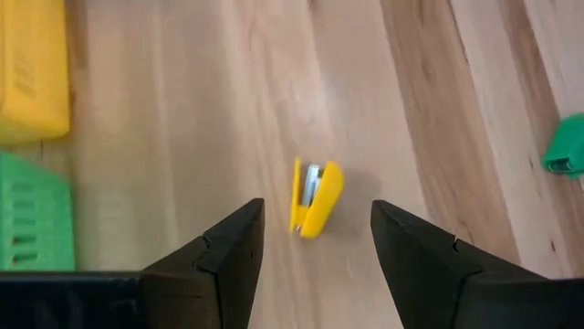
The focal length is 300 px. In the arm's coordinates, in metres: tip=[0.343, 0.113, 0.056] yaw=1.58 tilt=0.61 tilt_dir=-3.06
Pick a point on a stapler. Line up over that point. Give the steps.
Stapler: pixel (314, 197)
Where the gripper would land: (319, 224)
Gap right in the picture ≈ -0.002 m
Gap up in the picture ≈ 0.014 m
Picture right, in the arm's axes = (cos(yaw), sin(yaw)) = (cos(1.58), sin(1.58)) = (-0.009, 1.000)
Picture up, in the arm's axes = (-sin(yaw), cos(yaw)) = (-1.000, -0.009)
Move = gap right × picture right + gap up × picture up = -0.002 × (-0.009, 1.000) + 0.014 × (-1.000, -0.009) = (-0.014, -0.002) m
Goal = tip + move = (0.343, 0.113) + (-0.014, -0.002) = (0.329, 0.111) m
Distance to move = √((-0.014)² + (-0.002)²) = 0.014 m
Lined up to begin with (within 0.02 m)? 0.014 < 0.02, so yes
